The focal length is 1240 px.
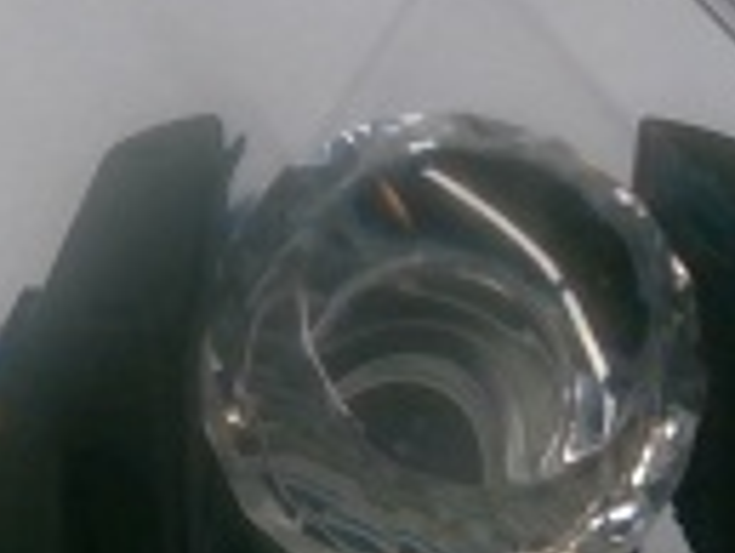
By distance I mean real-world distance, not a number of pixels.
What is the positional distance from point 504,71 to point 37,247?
110mm

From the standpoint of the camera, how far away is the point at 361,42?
0.908 ft

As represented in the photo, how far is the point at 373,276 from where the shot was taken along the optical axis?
0.092 metres

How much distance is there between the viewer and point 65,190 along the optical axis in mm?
249

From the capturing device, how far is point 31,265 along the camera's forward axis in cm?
24.0

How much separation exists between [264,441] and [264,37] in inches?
7.76

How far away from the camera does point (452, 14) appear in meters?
0.284

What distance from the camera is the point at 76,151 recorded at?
0.831ft

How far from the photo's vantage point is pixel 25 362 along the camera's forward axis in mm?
77

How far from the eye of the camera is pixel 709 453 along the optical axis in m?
0.089

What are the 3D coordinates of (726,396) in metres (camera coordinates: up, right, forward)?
(-0.008, 0.025, 0.087)

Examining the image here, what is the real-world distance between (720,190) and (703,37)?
21.5cm

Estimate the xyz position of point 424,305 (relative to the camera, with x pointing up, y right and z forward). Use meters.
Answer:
(-0.002, 0.004, 0.092)

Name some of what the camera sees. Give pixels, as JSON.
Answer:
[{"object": "faceted clear-topped stamp", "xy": [452, 362]}]
